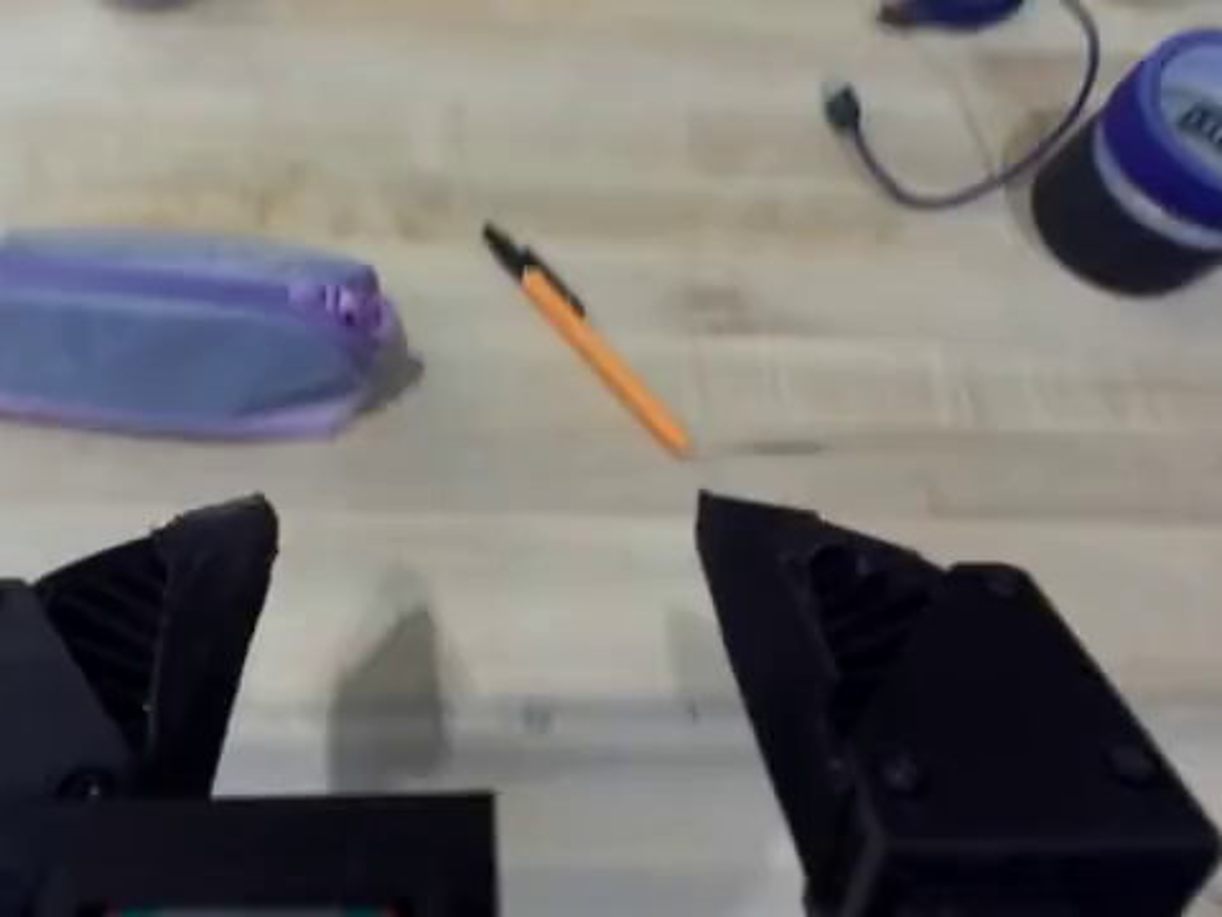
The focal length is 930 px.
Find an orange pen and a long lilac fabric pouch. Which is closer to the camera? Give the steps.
Orange pen: at (551, 294), depth ≈ 43.9 cm
Long lilac fabric pouch: at (120, 329), depth ≈ 34.7 cm
Depths: 34.7 < 43.9
Answer: long lilac fabric pouch
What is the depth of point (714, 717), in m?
0.391
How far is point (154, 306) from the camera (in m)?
0.339
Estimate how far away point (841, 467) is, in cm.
42.9
